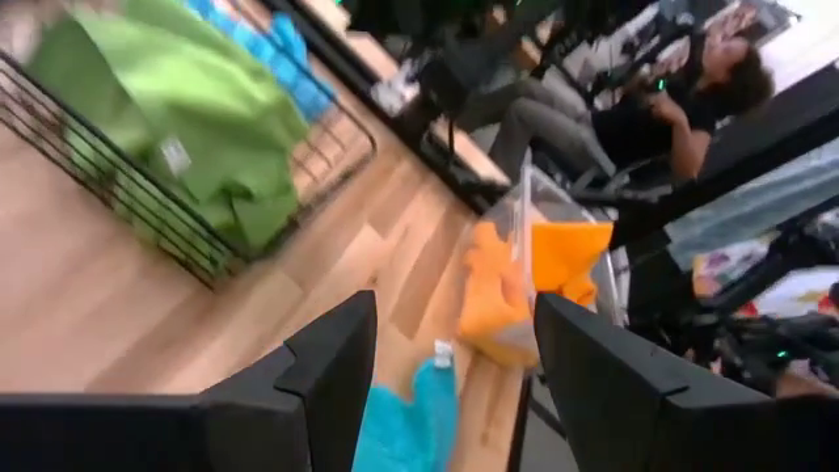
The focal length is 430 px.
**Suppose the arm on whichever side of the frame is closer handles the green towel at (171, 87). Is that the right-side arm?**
no

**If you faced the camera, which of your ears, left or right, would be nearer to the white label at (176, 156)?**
right

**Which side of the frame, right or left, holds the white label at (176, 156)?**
left

